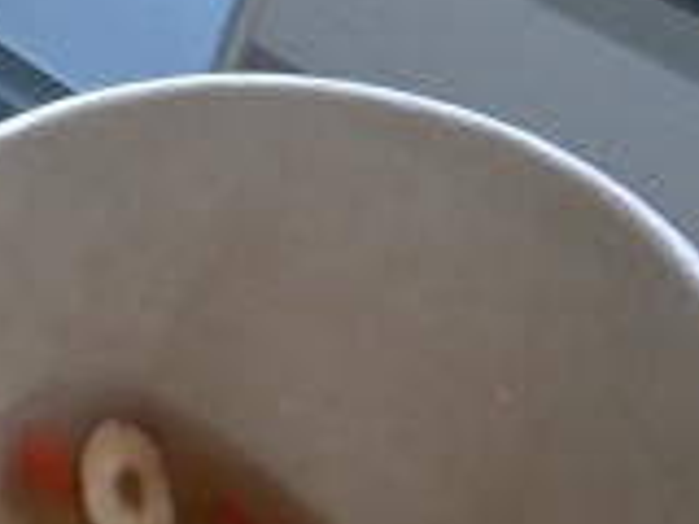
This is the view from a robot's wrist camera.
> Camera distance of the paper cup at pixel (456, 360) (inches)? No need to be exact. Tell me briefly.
It's about 4 inches away.
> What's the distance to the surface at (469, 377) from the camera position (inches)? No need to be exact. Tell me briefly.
Depth: 4 inches.
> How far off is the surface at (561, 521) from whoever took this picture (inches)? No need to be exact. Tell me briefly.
That's 4 inches.
